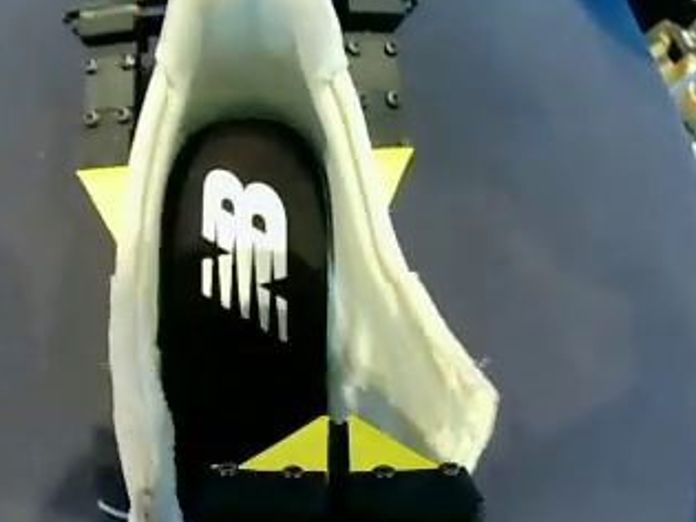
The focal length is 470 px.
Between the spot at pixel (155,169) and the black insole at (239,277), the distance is 4.8 cm.
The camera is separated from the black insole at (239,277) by 15.1 cm.
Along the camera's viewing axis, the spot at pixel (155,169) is 11.7 cm out.
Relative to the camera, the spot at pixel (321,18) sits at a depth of 10.6 cm.
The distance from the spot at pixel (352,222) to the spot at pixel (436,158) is 13.0 cm.
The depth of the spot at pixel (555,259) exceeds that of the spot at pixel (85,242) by 4.9 cm.
